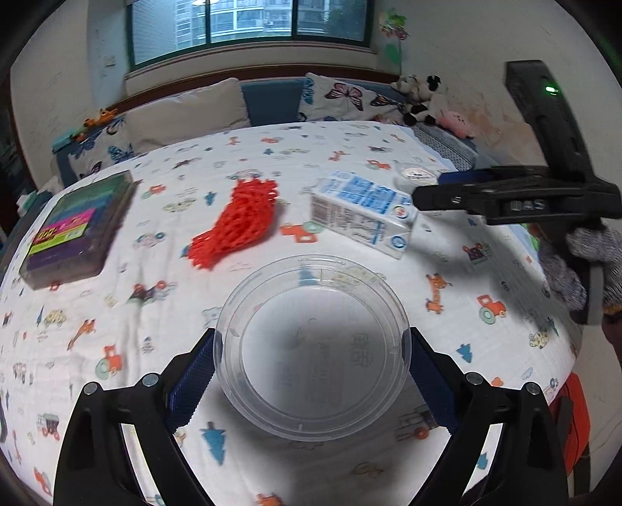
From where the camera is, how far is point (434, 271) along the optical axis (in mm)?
224

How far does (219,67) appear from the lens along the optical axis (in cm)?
119.6

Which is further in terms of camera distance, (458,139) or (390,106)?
(390,106)

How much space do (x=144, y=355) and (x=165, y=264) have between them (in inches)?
4.03

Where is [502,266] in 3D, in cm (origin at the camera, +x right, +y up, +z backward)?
(24.4, -0.2, -23.2)

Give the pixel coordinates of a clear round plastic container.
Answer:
[311, 350]

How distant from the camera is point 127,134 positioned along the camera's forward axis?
0.76m

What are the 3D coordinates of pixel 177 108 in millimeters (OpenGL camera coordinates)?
(-595, 705, -783)

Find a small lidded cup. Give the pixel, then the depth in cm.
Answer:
(416,175), 31.2 cm

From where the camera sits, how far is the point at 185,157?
386 mm

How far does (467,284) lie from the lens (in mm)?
214

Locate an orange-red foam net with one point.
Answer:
(237,224)

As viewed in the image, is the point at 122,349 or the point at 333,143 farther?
the point at 333,143

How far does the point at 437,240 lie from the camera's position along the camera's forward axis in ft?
0.83

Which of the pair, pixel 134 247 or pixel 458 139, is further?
pixel 458 139

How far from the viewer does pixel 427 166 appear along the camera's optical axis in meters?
0.39

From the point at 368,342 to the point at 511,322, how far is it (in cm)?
19.4

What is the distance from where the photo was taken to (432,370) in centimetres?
7.8

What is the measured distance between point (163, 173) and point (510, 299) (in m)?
0.55

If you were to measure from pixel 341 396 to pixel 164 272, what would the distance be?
20.4 cm

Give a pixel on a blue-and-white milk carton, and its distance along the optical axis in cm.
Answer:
(364, 212), 22.0 cm
